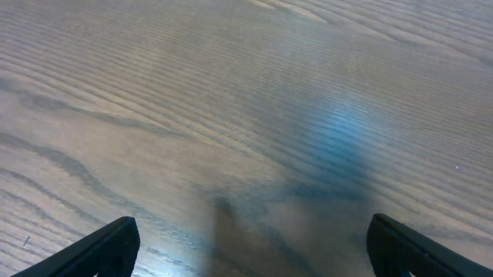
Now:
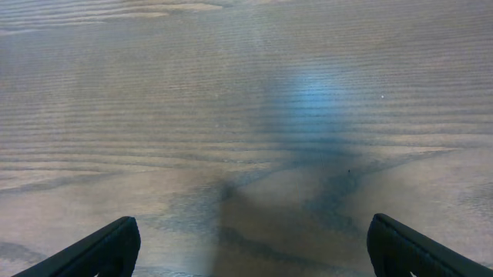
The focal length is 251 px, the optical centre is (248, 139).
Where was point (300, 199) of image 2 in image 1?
[348, 230]
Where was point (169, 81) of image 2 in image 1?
[258, 71]
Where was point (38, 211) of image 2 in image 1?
[105, 141]
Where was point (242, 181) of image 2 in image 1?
[298, 191]
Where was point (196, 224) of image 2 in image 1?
[245, 213]
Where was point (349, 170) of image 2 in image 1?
[403, 223]
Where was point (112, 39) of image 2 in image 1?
[216, 12]
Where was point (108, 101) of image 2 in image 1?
[196, 67]
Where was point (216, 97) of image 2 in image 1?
[297, 103]
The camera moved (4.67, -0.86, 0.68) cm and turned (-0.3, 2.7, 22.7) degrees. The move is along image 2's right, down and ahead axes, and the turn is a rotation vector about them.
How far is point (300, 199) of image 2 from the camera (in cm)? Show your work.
In image 1: (348, 230)
Lens distortion: small
Corrected for the turn = (348, 230) rotated by (0.3, -2.7, -22.7) degrees = (361, 184)
Shift in x = 361 - 300 = 61 px
Pixels from centre = 361 - 248 = 113 px
Depth = (focal length * move right - pixels from centre * move ahead) / shift = (251 * 4.67 - 113 * 0.68) / 61 = (1172.17 - 76.84) / 61 = 1095.33 / 61 = 18.0 cm
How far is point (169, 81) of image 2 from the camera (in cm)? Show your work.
In image 1: (258, 71)
Lens distortion: small
Corrected for the turn = (258, 71) rotated by (0.3, -2.7, -22.7) degrees = (219, 73)
Shift in x = 219 - 169 = 50 px
Pixels from centre = 219 - 248 = -29 px
Depth = (focal length * move right - pixels from centre * move ahead) / shift = (251 * 4.67 - (-29) * 0.68) / 50 = (1172.17 - (-19.72)) / 50 = 1191.89 / 50 = 23.8 cm
